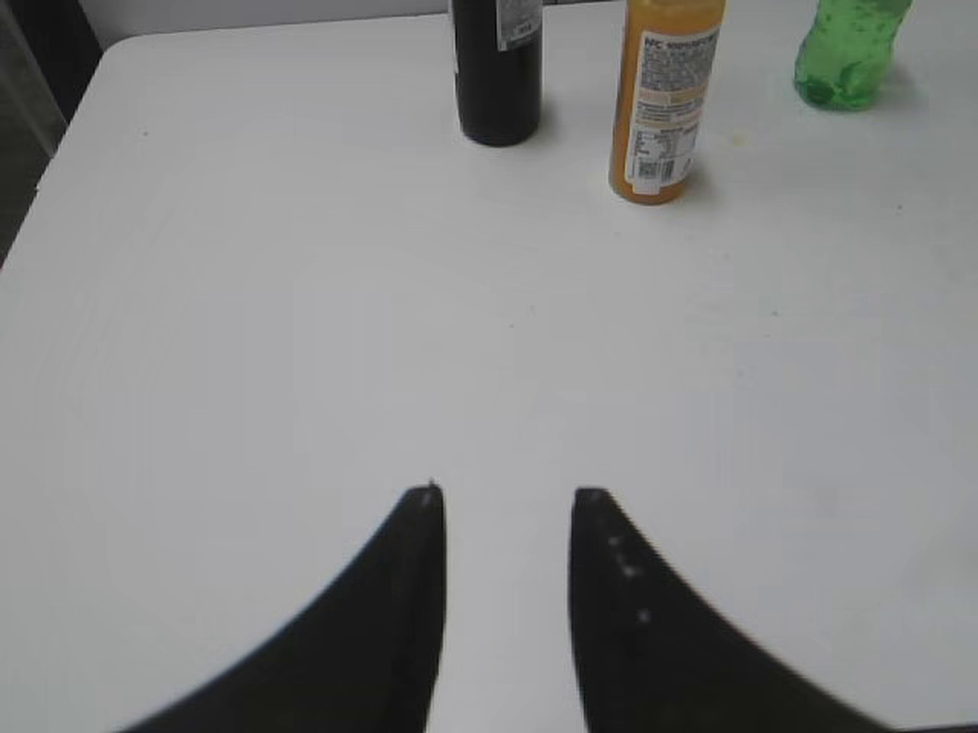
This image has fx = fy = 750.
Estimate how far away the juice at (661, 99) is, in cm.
42.4
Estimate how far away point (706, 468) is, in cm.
36.6
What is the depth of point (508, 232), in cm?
47.4
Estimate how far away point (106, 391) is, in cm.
41.1
